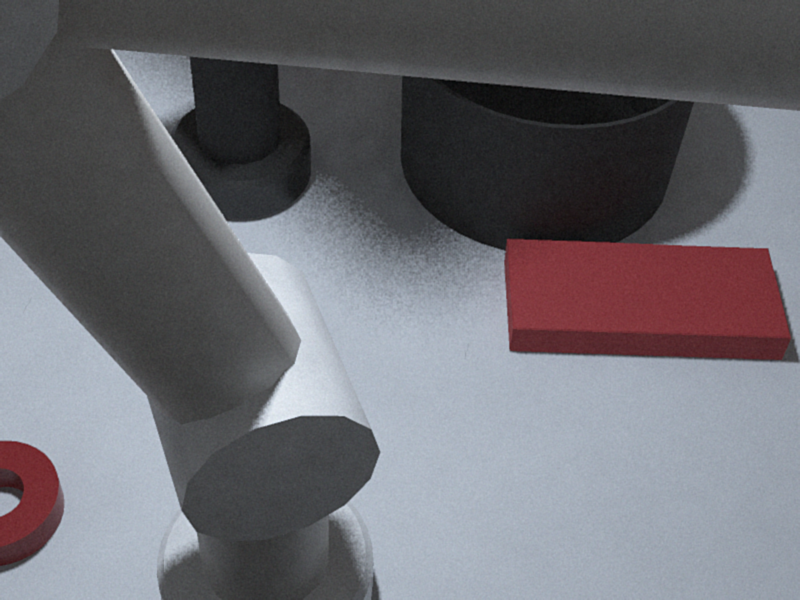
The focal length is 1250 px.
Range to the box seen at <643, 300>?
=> 78.5 centimeters
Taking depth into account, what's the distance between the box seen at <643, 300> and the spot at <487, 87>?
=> 24.5 centimeters
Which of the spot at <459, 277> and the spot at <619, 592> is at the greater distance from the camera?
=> the spot at <459, 277>
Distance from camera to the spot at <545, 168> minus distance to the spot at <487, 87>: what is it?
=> -17.1 centimeters
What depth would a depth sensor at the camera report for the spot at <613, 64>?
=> 38.8 centimeters
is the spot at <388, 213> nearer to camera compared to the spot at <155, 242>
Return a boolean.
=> false
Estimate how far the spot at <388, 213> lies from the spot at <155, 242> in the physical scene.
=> 45.6 centimeters
